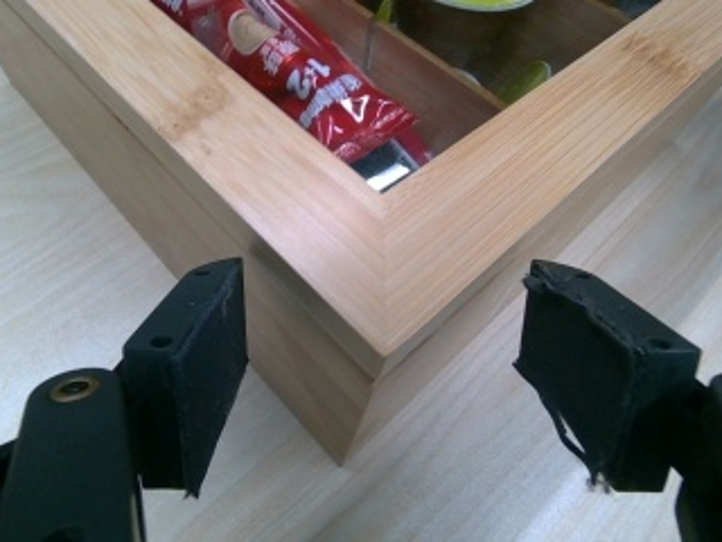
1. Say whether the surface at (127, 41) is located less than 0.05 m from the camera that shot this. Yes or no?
no
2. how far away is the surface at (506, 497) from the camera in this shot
approximately 0.150 m
